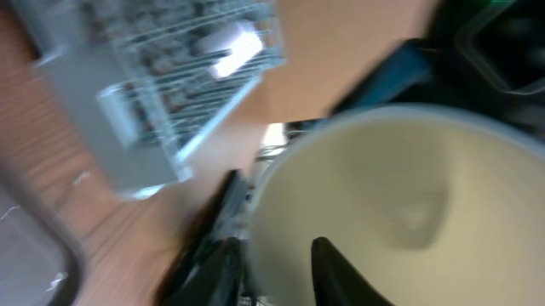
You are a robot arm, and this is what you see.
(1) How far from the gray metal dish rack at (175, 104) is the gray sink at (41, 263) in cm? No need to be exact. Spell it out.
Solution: twenty-five centimetres
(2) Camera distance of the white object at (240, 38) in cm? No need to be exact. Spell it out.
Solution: forty-four centimetres
